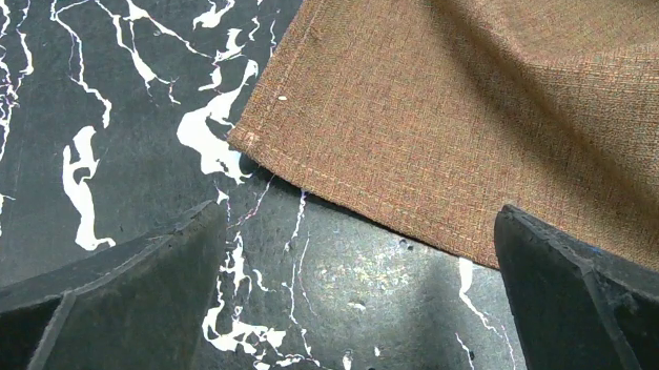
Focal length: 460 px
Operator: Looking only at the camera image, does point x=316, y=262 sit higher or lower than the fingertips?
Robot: lower
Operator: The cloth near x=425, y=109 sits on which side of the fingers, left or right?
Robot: right
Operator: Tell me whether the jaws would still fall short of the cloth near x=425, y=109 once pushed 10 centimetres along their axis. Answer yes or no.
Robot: no
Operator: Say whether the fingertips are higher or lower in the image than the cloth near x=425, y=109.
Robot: lower
